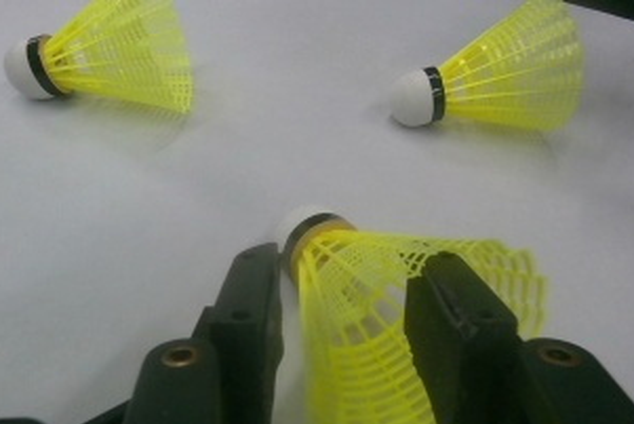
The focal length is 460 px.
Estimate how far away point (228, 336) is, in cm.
7.6
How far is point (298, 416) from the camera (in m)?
0.128
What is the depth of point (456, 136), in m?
0.233
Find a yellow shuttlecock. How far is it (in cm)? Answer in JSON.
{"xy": [114, 55], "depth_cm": 20.0}
